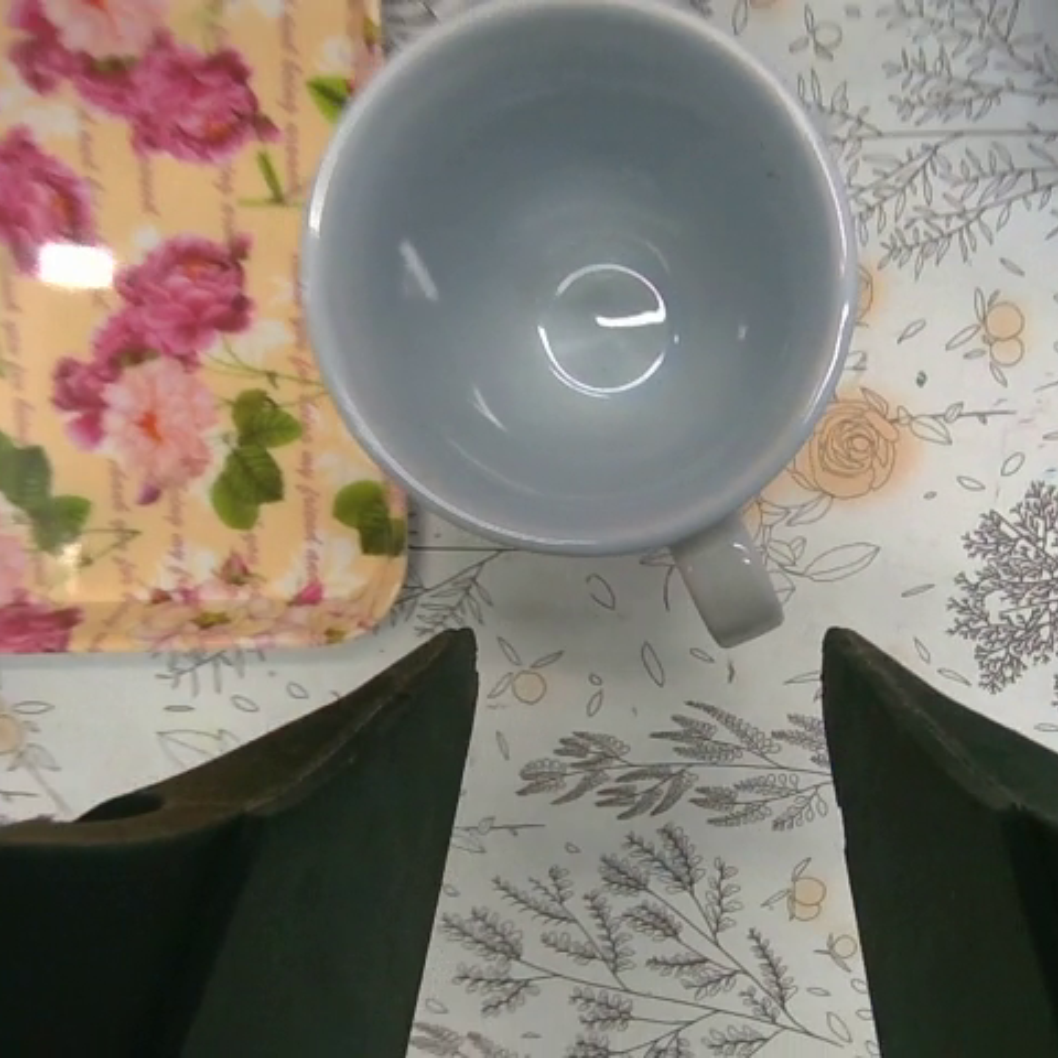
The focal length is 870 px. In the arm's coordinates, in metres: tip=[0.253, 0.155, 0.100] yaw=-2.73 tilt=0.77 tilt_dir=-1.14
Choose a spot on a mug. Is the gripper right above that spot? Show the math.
Mug: at (613, 236)
Going straight down, the gripper lands at: (658, 577)
Gap right in the image: about -0.009 m
Gap up in the image: about 0.080 m
Image right, in the arm's axes = (cos(yaw), sin(yaw)) = (cos(-2.73), sin(-2.73)) = (-0.916, -0.400)
Image up, in the arm's axes = (-sin(yaw), cos(yaw)) = (0.400, -0.916)
Move = gap right * image right + gap up * image up = -0.009 * (-0.916, -0.400) + 0.080 * (0.400, -0.916) = (0.040, -0.070) m
Target = tip + move = (0.253, 0.155) + (0.040, -0.070) = (0.293, 0.085) m
Distance to move = sqrt(0.040^2 + (-0.070)^2) = 0.081 m
Lined up (within 0.02 m)? 0.081 >= 0.02, so no
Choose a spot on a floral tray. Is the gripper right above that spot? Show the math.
Floral tray: at (162, 486)
Going straight down, the gripper lands at: (658, 577)
Gap right in the image: about -0.132 m
Gap up in the image: about 0.025 m
Image right, in the arm's axes = (cos(yaw), sin(yaw)) = (cos(-2.73), sin(-2.73)) = (-0.916, -0.400)
Image up, in the arm's axes = (-sin(yaw), cos(yaw)) = (0.400, -0.916)
Move = gap right * image right + gap up * image up = -0.132 * (-0.916, -0.400) + 0.025 * (0.400, -0.916) = (0.131, 0.030) m
Target = tip + move = (0.253, 0.155) + (0.131, 0.030) = (0.384, 0.185) m
Distance to move = sqrt(0.131^2 + 0.030^2) = 0.134 m
Lined up (within 0.02 m)? 0.134 >= 0.02, so no
